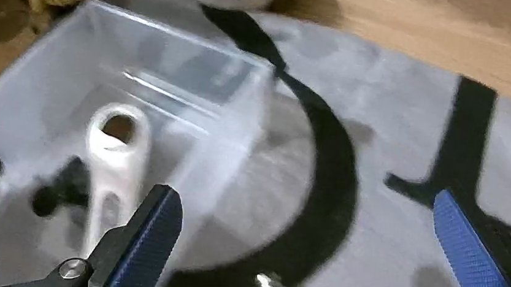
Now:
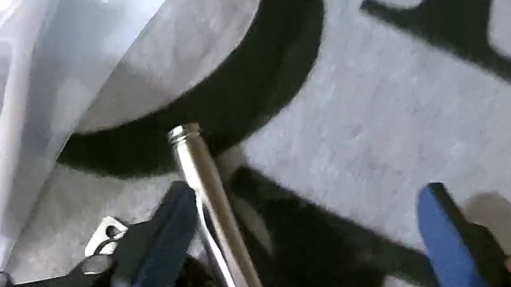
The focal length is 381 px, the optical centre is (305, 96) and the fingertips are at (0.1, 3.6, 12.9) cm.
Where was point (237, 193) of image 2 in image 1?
out of view
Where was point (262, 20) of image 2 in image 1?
[313, 191]
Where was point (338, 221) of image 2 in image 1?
out of view
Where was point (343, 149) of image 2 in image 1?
out of view
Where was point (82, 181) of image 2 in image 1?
out of view
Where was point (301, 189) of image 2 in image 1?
out of view
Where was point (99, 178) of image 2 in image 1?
out of view
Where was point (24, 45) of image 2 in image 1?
[131, 197]
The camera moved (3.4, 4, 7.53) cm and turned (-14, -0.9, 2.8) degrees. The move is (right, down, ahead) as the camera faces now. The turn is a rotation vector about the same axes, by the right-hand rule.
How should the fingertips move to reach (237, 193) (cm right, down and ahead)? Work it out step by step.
In image 1: out of view, so can't triangulate
Depth by eye ≈ 14.7 cm
Right of the camera ≈ -2.7 cm
Down from the camera ≈ 3.9 cm
Offset = (right, down, depth) − fingertips = (-2.7, 3.9, 14.7) − (0.1, 3.6, 12.9) = (-2.8, 0.3, 1.8) cm
Between the fingers? no
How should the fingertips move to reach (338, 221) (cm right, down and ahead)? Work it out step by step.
In image 1: out of view, so can't triangulate
Depth by eye ≈ 14.3 cm
Right of the camera ≈ 1.3 cm
Down from the camera ≈ 4.9 cm
Offset = (right, down, depth) − fingertips = (1.3, 4.9, 14.3) − (0.1, 3.6, 12.9) = (1.2, 1.3, 1.4) cm
Between the fingers? maybe
